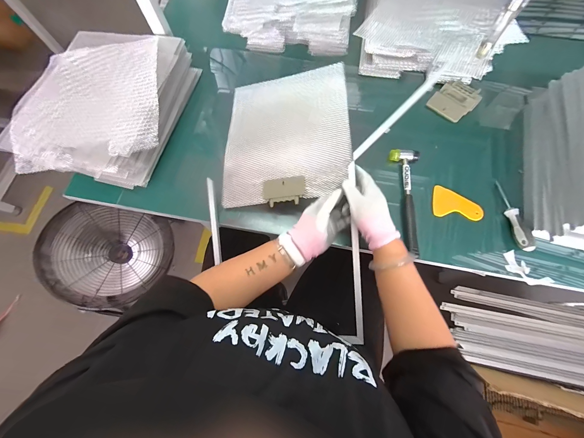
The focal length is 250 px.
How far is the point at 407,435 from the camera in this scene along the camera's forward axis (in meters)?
0.238

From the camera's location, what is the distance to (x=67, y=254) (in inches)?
34.21

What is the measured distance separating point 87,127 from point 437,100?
784mm

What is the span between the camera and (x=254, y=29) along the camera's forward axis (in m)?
0.580

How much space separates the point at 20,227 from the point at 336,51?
70.96 inches

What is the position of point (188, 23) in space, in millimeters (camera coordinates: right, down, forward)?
(-365, -687, 877)

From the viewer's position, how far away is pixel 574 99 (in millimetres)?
470

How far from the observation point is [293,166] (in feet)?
1.672

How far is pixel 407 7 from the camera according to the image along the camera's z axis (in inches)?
23.37

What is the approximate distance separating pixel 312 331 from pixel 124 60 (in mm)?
684

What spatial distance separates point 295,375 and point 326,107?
0.493 meters

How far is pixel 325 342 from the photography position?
0.317 metres

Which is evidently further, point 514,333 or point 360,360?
point 514,333

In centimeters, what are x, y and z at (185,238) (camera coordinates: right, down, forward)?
(-53.9, 10.2, 126.3)

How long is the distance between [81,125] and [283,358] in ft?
1.929

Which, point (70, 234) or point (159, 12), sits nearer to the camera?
point (159, 12)

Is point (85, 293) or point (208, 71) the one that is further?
point (208, 71)

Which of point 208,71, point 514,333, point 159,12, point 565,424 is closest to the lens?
point 159,12

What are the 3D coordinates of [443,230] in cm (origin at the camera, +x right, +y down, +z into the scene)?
(48.4, 3.8, 79.2)

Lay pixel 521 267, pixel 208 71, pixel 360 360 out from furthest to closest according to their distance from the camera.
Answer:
pixel 208 71 → pixel 521 267 → pixel 360 360

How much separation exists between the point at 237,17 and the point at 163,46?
18.0 cm

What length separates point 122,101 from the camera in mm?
528

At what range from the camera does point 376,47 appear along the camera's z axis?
0.597 m
